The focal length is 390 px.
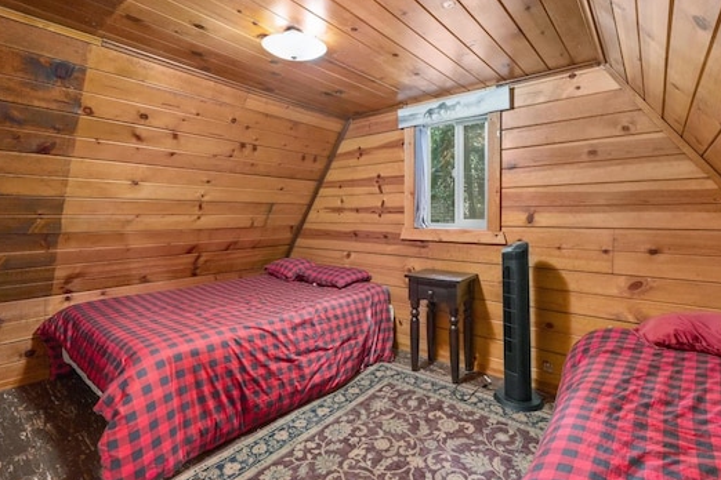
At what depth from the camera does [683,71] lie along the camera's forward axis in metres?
1.19

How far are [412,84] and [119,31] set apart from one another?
1.64m

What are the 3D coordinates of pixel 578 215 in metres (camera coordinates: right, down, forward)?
(1.30, -0.15, 2.33)

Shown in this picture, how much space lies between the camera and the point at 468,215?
2894mm

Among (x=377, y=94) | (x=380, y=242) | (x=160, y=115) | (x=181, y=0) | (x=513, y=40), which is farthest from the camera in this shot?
(x=380, y=242)

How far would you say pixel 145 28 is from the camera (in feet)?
5.50

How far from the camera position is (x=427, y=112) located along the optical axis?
9.29 ft

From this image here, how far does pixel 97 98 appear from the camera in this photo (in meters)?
1.95

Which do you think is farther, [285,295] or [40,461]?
[285,295]

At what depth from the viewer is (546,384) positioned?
2.52 metres

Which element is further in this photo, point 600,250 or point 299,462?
point 600,250

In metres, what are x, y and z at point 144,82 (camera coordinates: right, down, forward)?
(-1.14, -0.84, 2.01)

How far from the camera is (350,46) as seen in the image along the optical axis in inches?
74.1

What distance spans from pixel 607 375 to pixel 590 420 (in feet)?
1.32

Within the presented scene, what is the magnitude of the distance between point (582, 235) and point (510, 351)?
81 cm

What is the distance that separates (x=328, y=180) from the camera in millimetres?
3573

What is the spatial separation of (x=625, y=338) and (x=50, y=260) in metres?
3.31

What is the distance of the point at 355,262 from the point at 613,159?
2038mm

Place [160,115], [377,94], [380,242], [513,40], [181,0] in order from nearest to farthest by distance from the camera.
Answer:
[181,0]
[513,40]
[160,115]
[377,94]
[380,242]

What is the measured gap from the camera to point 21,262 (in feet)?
7.79

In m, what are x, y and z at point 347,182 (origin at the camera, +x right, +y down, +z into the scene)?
(-0.12, -0.51, 3.42)

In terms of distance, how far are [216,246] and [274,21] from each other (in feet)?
6.86

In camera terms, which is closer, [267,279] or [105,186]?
[105,186]
